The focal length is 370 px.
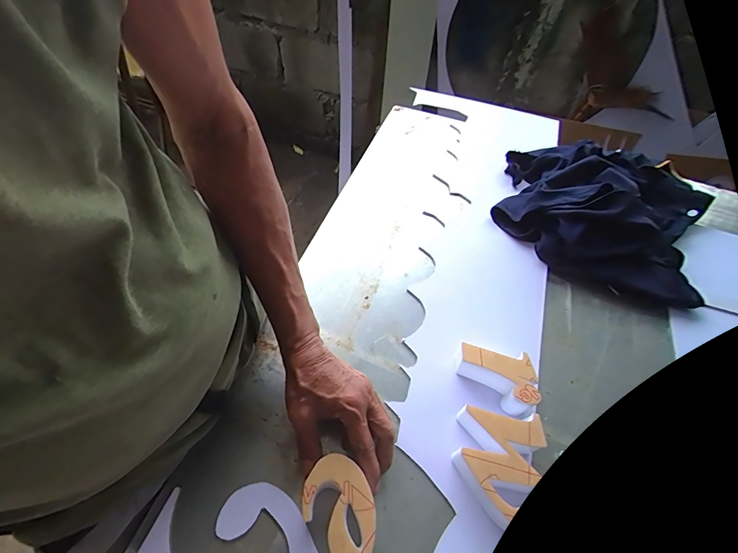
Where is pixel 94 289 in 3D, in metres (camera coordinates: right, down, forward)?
(-0.154, 0.008, 0.210)

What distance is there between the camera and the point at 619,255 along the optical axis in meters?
0.545

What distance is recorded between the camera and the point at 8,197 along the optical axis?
0.502 ft

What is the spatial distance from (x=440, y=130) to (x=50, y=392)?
0.732 meters

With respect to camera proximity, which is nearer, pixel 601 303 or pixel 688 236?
pixel 601 303

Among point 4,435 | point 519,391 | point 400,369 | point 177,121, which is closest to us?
point 4,435

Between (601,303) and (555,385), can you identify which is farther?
(601,303)

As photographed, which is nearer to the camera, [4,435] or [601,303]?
[4,435]

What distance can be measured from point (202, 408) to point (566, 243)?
521 millimetres

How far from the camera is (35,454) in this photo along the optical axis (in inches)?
8.28

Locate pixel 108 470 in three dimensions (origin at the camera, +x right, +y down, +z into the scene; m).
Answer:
(-0.183, 0.137, 0.264)

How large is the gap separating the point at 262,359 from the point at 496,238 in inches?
15.66

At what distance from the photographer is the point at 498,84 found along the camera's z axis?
1330 mm

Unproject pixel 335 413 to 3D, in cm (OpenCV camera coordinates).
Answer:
(-3.3, 13.6, 37.0)

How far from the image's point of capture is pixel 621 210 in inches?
21.46

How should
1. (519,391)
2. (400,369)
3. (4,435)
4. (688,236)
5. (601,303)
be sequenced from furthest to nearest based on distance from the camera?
(688,236)
(601,303)
(400,369)
(519,391)
(4,435)

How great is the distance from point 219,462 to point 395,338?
0.242 m

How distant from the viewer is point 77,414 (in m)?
0.205

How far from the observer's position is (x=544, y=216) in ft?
1.872

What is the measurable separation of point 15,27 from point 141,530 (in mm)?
413

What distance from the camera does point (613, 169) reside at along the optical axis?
0.605 m

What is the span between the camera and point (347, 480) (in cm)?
35.6

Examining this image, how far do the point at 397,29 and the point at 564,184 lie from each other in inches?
39.96
